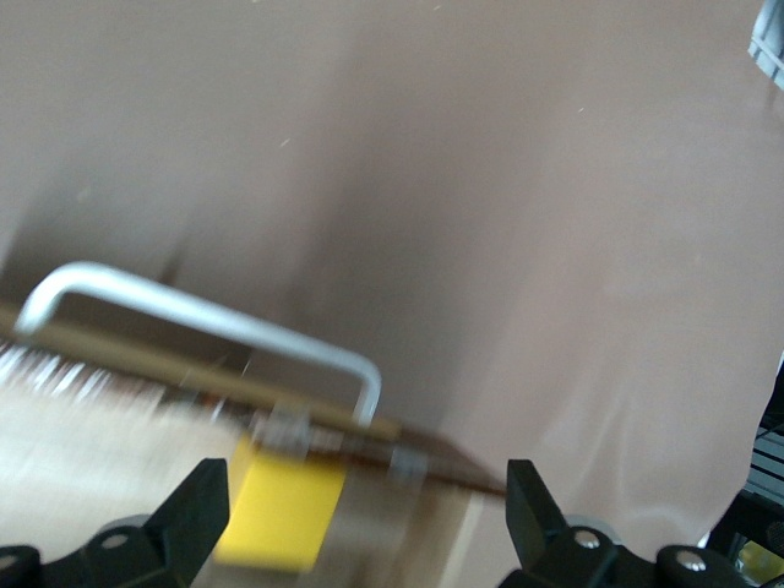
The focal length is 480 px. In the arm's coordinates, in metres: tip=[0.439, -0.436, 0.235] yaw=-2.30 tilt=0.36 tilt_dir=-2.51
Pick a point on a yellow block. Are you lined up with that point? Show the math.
Yellow block: at (283, 516)
Going straight down, the gripper lands at: (281, 332)
Error right in the image ≈ -0.021 m
Error up in the image ≈ -0.065 m
Image right, in the arm's axes = (cos(yaw), sin(yaw)) = (cos(-2.30), sin(-2.30)) = (-0.666, -0.746)
Image up, in the arm's axes = (-sin(yaw), cos(yaw)) = (0.746, -0.666)
Move = error right × image right + error up × image up = -0.021 × (-0.666, -0.746) + (-0.065) × (0.746, -0.666) = (-0.035, 0.059) m
Target = tip + move = (0.439, -0.436) + (-0.035, 0.059) = (0.404, -0.377) m
Length of the move = √((-0.035)² + 0.059²) = 0.069 m
Lined up (within 0.02 m)? 0.069 ≥ 0.02, so no
